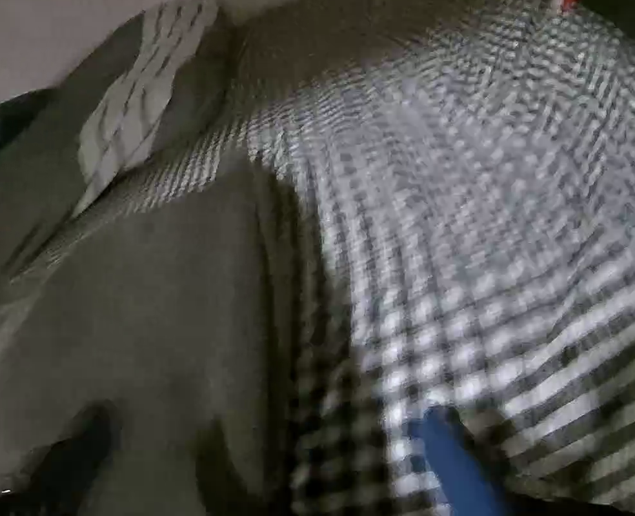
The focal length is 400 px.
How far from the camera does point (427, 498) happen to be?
0.381 ft

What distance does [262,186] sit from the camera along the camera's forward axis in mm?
262

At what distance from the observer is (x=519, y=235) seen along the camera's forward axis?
6.14 inches

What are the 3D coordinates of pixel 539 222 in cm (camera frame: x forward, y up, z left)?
(15.5, 1.8, -9.7)

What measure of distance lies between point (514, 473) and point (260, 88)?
1.717 ft

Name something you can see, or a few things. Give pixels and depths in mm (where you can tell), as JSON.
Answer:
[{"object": "grey garment", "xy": [139, 302]}, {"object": "checked cloth", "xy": [526, 206], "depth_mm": 165}, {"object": "striped panel", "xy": [152, 77], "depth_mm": 552}]

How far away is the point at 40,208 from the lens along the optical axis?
1.880 feet

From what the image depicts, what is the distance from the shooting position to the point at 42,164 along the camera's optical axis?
0.605 metres

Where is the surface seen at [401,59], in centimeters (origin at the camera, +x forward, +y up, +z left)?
(35.7, 19.9, -8.7)

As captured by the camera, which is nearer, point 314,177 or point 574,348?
point 574,348

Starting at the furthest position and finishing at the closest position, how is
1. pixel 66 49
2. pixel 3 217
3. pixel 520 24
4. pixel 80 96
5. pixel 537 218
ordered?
1. pixel 66 49
2. pixel 80 96
3. pixel 3 217
4. pixel 520 24
5. pixel 537 218

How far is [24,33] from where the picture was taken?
922 millimetres

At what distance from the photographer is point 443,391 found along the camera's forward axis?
0.433 feet

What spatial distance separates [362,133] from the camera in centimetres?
28.7

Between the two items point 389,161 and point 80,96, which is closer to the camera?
point 389,161

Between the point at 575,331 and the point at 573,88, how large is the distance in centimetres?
18.3

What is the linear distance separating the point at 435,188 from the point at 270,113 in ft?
0.884

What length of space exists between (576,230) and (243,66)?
0.658 metres
